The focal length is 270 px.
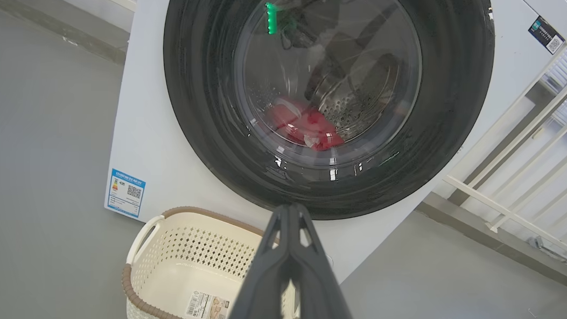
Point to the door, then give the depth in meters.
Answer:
[195, 97], 0.401 meters

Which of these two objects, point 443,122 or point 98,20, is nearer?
point 443,122

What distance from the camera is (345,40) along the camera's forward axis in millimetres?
405

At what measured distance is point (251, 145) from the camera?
450 millimetres

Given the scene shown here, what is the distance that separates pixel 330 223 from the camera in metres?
0.53

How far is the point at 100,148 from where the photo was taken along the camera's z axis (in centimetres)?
67.0

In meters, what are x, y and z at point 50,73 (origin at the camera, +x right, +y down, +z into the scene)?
(-0.675, -0.251, 0.764)

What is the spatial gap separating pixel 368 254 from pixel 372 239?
46 millimetres

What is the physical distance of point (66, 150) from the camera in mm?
631

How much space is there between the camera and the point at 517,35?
0.35 metres

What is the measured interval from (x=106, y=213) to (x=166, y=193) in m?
0.15

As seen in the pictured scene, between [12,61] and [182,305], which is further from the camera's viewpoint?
[12,61]

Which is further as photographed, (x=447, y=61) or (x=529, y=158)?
(x=529, y=158)

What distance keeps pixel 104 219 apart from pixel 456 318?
105.2 centimetres

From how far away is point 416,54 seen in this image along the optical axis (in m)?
0.38

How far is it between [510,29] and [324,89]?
282mm

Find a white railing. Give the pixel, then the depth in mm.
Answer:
[545, 156], 1040 mm

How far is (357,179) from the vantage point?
1.473 ft

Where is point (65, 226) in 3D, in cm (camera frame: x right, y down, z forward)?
(-41.3, 12.7, 49.8)
